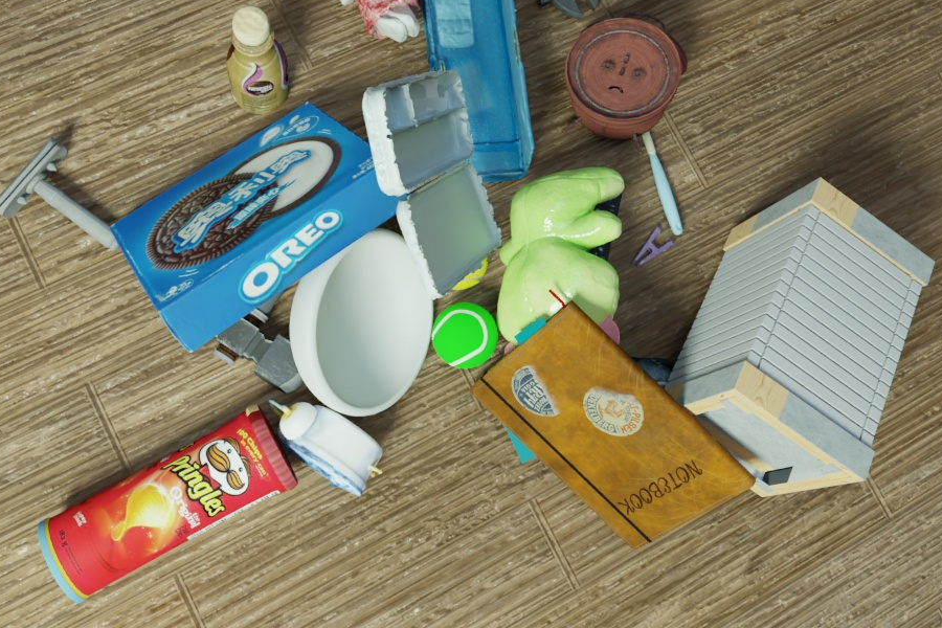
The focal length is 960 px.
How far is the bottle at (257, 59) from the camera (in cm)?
92.7
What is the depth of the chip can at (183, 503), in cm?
87.5
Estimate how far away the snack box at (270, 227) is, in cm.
89.0
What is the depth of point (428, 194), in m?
0.848
